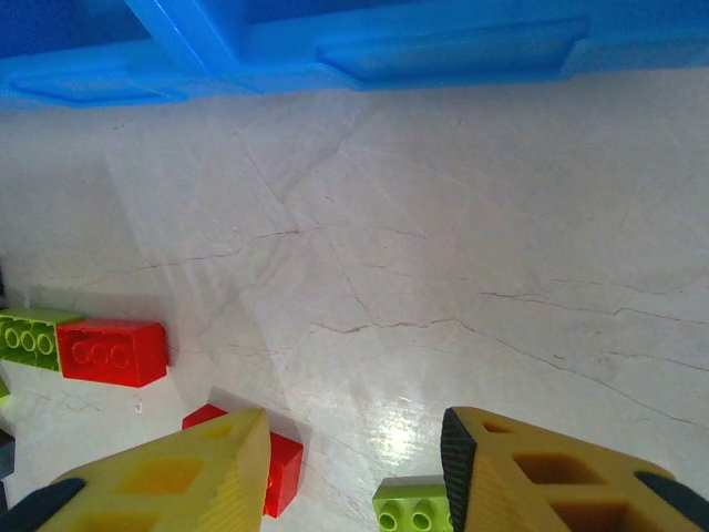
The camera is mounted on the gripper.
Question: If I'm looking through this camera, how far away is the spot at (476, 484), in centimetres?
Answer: 7.1 cm

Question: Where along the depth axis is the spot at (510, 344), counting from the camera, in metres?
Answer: 0.176 m

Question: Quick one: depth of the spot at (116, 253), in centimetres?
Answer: 25.7 cm

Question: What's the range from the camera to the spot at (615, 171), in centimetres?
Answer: 15.4 cm

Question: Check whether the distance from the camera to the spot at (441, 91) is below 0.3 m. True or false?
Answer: True

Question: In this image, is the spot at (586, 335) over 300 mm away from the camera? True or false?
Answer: False

